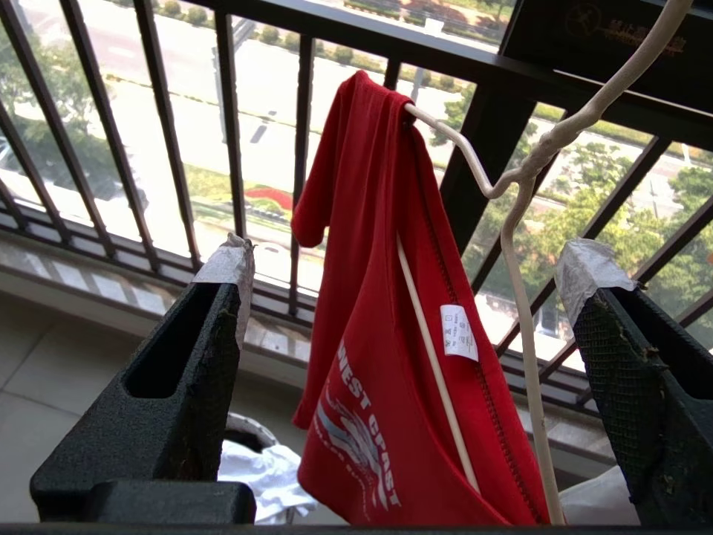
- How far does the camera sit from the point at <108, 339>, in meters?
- About 1.599m.
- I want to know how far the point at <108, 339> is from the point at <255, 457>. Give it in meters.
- About 0.845m.
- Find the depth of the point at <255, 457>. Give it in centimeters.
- About 103.0cm.
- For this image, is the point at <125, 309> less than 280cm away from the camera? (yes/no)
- Yes.
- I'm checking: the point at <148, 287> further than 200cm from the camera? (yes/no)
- No.
